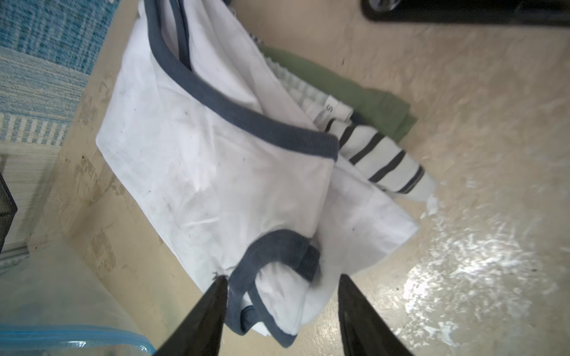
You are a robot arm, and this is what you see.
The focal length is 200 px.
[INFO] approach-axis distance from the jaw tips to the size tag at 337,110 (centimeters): 9.7
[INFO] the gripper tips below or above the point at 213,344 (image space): above
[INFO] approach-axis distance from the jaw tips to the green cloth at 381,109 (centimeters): 10.2
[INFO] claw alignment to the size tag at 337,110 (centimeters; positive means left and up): -4.1, 6.1
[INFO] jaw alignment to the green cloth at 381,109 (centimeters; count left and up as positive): -7.7, 6.1
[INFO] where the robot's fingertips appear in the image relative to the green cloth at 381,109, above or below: below
